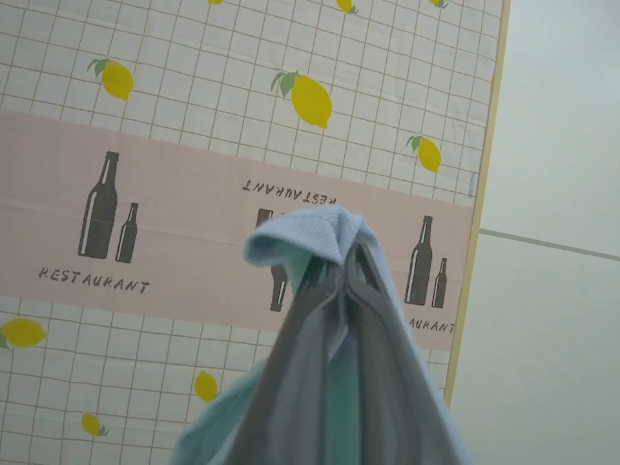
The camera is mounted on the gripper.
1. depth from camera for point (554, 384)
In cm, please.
84
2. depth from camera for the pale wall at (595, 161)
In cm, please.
74
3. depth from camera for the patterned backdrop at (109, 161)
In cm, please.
58
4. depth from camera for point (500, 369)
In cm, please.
82
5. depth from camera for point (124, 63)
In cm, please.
58
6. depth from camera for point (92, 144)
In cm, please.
58
